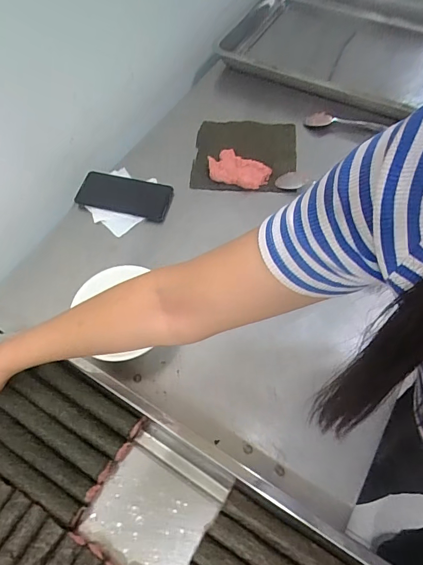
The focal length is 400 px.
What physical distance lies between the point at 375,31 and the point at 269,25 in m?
0.307

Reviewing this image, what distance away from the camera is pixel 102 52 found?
2.784 feet

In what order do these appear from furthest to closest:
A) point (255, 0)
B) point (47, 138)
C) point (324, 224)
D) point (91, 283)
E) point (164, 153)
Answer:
point (255, 0) > point (164, 153) > point (47, 138) > point (91, 283) > point (324, 224)

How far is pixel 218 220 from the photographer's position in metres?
0.700

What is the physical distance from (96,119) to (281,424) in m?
1.038

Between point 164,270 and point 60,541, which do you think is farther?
point 60,541

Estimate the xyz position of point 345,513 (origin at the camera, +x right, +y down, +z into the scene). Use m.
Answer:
(0.158, 0.271, 0.465)

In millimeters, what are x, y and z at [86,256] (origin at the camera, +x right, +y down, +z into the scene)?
(-213, -44, 674)

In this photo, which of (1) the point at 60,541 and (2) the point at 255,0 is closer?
(1) the point at 60,541

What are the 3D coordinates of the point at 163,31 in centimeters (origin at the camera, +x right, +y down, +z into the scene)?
(-9.5, -50.2, 79.1)

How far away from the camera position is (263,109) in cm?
82.2

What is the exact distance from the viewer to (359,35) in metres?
1.071

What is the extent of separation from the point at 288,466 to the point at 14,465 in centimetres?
33.9

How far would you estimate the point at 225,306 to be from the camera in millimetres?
323

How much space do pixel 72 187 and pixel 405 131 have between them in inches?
26.64

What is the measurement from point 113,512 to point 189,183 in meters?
0.546

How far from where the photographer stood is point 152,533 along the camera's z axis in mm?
470

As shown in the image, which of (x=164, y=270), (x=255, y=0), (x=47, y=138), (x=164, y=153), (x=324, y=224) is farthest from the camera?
(x=255, y=0)

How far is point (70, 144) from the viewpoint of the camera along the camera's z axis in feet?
2.312

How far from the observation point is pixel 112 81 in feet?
3.271

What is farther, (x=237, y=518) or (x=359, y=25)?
(x=359, y=25)

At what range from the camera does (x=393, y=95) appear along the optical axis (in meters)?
0.824

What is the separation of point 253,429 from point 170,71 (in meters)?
0.920
